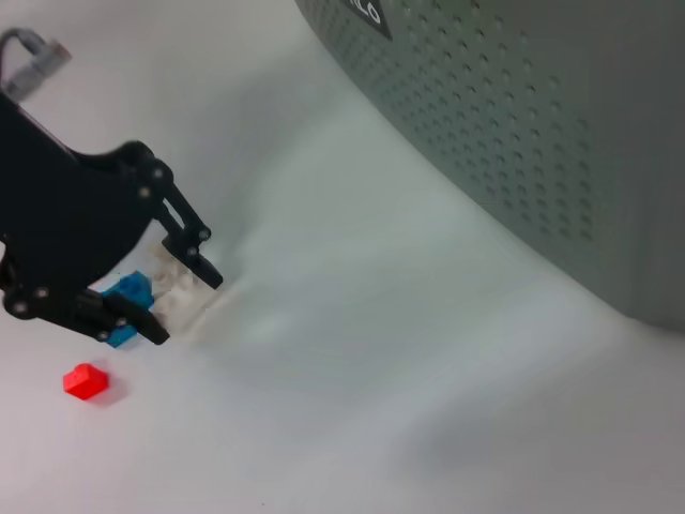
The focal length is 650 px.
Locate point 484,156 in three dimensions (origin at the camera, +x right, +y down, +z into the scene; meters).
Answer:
(0.053, -0.041, 0.256)

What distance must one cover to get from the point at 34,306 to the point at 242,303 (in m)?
0.107

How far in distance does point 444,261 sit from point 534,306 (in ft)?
0.157

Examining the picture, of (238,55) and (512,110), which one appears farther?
(238,55)

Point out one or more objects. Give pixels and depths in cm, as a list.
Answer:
- small whitish block (182, 300): 34.3 cm

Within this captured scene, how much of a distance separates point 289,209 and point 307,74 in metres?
0.098

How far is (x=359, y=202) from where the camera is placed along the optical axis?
345 mm

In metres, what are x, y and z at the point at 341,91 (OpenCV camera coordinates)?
(-0.004, -0.100, 0.387)

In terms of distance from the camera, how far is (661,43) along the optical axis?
0.139 metres

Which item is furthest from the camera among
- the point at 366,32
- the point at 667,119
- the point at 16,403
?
the point at 16,403

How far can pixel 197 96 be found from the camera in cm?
43.0

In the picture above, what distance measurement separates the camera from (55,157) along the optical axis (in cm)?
22.6

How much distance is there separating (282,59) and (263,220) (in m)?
0.121

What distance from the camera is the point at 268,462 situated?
11.59 inches

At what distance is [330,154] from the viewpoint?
368mm

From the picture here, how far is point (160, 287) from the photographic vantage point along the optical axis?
352mm

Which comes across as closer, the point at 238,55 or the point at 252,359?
the point at 252,359

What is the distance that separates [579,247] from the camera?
0.808ft
